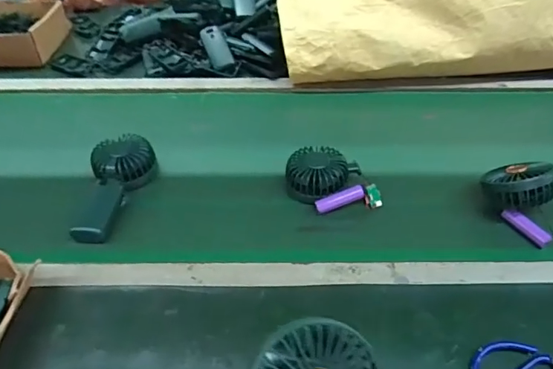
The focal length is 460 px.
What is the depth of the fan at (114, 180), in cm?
62.0
